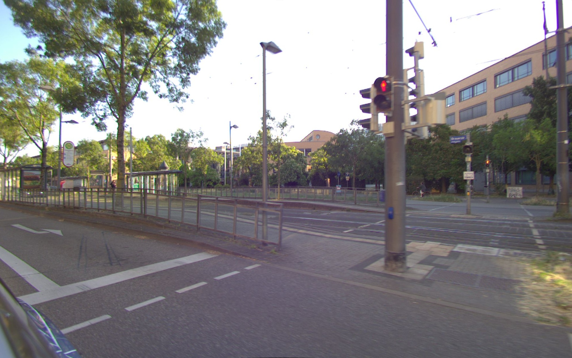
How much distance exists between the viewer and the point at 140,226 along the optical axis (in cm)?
941

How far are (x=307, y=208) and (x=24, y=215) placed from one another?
15.6 metres

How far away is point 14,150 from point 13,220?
19.8 m

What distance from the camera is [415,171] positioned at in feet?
116

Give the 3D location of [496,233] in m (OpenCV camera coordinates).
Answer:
(5.87, 1.48, 8.13)

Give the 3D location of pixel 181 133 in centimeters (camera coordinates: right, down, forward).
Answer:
(-923, -403, 2753)

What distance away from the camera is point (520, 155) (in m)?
23.5

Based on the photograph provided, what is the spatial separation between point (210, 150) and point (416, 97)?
42358 mm

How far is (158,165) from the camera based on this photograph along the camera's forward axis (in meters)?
51.6

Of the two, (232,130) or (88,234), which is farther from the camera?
(232,130)

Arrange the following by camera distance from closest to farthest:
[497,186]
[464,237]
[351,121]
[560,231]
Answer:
[464,237], [560,231], [351,121], [497,186]

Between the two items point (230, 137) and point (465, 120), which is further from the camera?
point (465, 120)

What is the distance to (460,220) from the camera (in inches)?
454

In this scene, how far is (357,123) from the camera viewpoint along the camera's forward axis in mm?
31236

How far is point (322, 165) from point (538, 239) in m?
38.1

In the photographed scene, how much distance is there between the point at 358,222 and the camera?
36.4 ft

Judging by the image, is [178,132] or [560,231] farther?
[178,132]

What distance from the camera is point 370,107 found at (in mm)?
5135

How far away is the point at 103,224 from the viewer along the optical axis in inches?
410

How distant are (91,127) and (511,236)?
56.1 feet

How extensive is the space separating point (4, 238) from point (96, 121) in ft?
24.2

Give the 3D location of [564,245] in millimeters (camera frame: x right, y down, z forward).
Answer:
(6056, 1408, 6371)

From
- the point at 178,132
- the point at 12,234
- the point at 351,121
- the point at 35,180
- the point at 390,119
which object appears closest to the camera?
the point at 390,119
